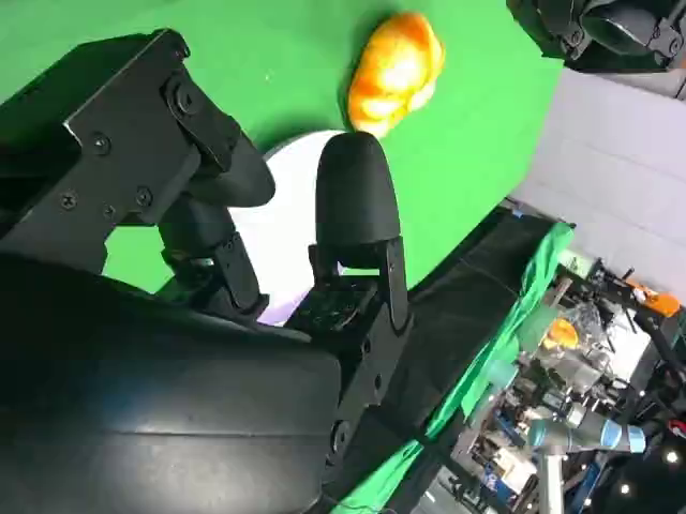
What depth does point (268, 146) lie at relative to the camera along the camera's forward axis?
32.8 cm

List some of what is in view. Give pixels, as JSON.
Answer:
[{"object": "plate", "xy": [285, 224]}]
